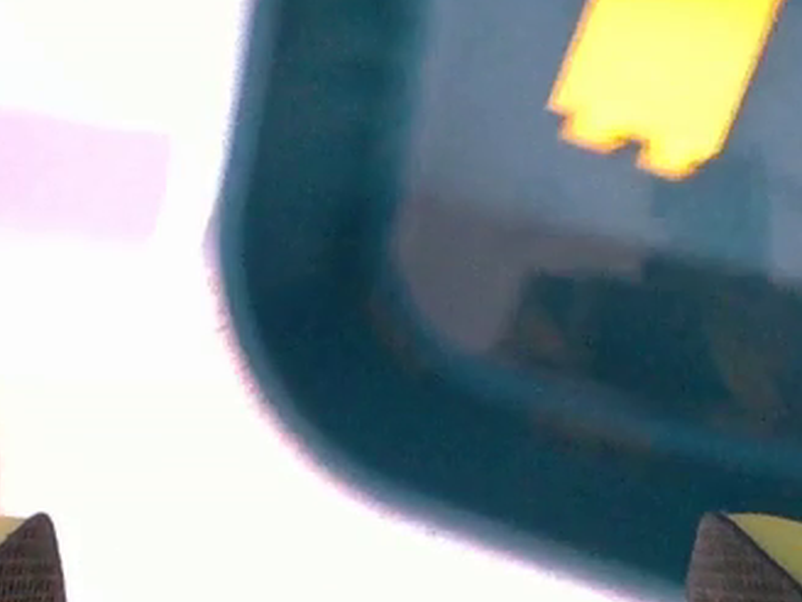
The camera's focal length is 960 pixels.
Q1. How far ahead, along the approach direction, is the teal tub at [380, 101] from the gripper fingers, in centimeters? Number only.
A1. 14.8

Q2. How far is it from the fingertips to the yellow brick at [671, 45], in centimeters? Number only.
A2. 12.5

